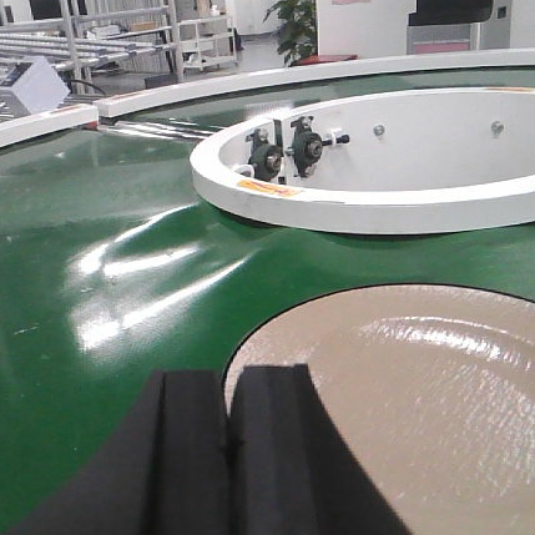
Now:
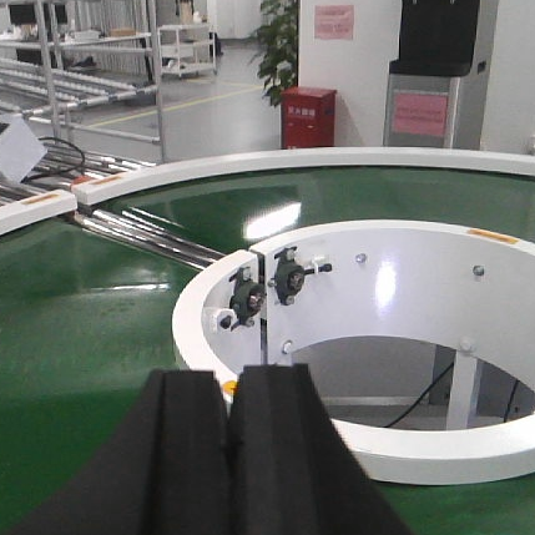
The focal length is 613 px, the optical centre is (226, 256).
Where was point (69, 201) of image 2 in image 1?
[90, 111]
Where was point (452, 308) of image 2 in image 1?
[473, 172]
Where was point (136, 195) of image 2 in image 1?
[157, 110]
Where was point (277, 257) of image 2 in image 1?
[293, 125]
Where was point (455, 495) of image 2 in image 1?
[468, 238]
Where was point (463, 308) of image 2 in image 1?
[484, 170]
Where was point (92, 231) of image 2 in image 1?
[115, 134]
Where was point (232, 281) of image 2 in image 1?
[249, 141]
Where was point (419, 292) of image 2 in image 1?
[439, 160]
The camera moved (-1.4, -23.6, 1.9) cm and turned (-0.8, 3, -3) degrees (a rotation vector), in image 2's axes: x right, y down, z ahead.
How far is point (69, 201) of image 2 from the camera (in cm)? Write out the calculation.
In image 1: (90, 111)
Lens distortion: small
Corrected for the turn = (90, 111) rotated by (0.8, -3, 3) degrees = (64, 92)
Parallax in y = 92 - 201 = -109 px
Pixels from centre = 92 - 256 = -164 px
Depth = (focal length * move down - pixels from centre * move ahead) / parallax = (613 * (-23.6) - (-164) * 1.9) / (-109) = (-14466.8 - (-311.6)) / (-109) = -14155.2 / (-109) = 129.9 cm
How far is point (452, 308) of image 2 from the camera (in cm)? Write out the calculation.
In image 1: (473, 172)
Lens distortion: small
Corrected for the turn = (473, 172) rotated by (0.8, -3, 3) degrees = (441, 177)
Parallax in y = 177 - 308 = -131 px
Pixels from centre = 177 - 256 = -79 px
Depth = (focal length * move down - pixels from centre * move ahead) / parallax = (613 * (-23.6) - (-79) * 1.9) / (-131) = (-14466.8 - (-150.1)) / (-131) = -14316.7 / (-131) = 109.3 cm
